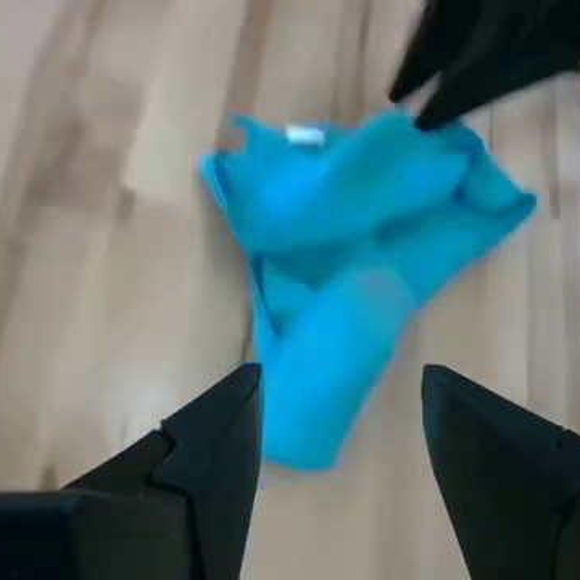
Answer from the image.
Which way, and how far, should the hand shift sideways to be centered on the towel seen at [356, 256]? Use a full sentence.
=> The left-right offset of the towel seen at [356, 256] with respect to the end effector is 2.6 cm right.
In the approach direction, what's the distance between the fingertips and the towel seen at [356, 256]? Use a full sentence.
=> The forward distance from the fingertips along the gripper's axis to the towel seen at [356, 256] is 20.6 cm.
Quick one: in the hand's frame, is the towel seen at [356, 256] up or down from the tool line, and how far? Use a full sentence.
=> The TCP, moving up or down in the end effector's frame to center on the towel seen at [356, 256], needs to go 3.0 cm down.
